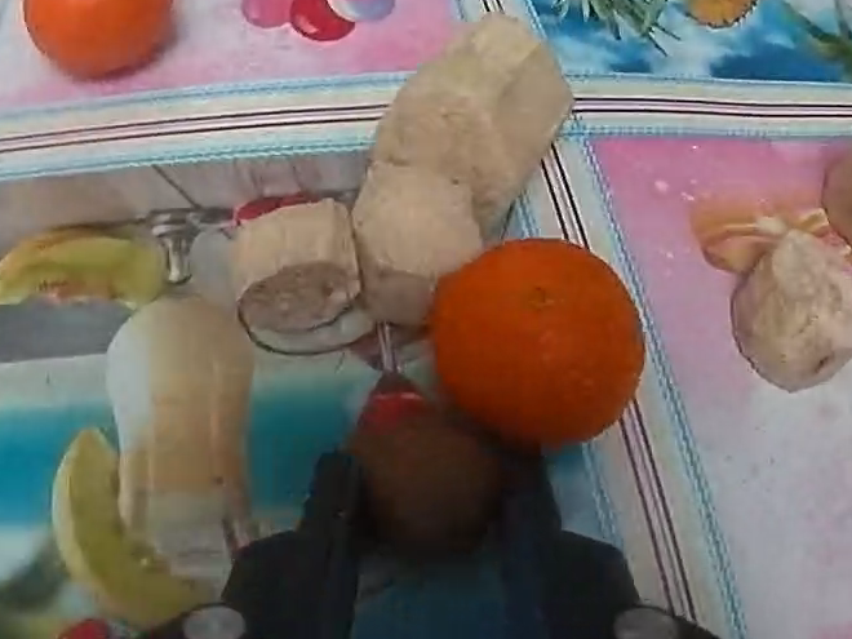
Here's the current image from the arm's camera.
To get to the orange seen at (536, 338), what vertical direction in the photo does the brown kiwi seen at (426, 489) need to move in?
up

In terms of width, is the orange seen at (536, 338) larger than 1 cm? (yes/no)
Yes

